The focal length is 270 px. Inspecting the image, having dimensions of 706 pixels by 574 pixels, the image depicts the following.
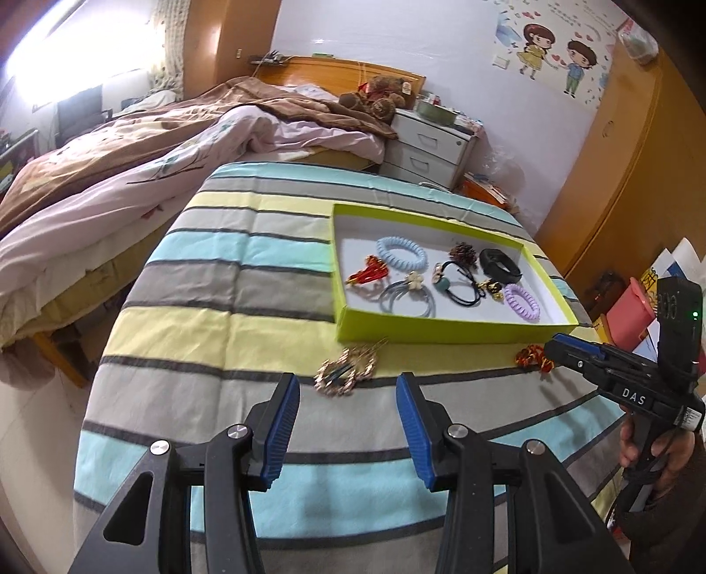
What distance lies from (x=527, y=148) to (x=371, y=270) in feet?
5.560

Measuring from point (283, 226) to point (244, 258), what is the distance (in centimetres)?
6.8

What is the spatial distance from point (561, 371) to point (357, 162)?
119.9 centimetres

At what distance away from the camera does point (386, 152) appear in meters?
1.236

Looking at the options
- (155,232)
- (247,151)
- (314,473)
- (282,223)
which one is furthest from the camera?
(247,151)

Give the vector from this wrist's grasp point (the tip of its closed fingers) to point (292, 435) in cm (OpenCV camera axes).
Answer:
(-3.3, 3.9, 1.3)

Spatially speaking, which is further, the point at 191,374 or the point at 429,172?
the point at 429,172

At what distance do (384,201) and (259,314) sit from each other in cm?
26.6

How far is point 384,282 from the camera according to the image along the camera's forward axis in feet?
0.805

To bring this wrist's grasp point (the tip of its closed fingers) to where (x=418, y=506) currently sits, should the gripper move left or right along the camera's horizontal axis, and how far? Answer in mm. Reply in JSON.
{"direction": "right", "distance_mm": 40}

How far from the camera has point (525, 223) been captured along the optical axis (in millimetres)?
1450

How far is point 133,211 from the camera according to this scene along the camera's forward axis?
401 millimetres

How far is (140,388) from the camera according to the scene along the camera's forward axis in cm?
12.9

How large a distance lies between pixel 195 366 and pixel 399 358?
142 millimetres

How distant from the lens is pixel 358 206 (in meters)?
0.275

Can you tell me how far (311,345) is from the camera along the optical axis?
186mm

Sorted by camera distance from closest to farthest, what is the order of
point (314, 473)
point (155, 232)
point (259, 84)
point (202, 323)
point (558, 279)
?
point (314, 473) < point (202, 323) < point (558, 279) < point (155, 232) < point (259, 84)

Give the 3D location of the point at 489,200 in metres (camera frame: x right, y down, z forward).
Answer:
(0.794, -0.620, 1.314)

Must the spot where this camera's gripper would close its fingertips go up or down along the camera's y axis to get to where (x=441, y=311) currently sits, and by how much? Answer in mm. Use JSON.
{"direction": "up", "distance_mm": 33}

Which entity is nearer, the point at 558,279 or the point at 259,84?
the point at 558,279

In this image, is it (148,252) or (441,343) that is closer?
(441,343)

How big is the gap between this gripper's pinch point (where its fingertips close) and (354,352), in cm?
5.9

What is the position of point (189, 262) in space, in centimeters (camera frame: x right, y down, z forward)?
(-14.2, -4.1, 20.8)

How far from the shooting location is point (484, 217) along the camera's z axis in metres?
0.433

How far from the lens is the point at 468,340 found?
21.3 cm

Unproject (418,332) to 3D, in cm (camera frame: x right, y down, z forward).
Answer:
(5.0, 1.7, 19.4)

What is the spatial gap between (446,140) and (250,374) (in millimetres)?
1328
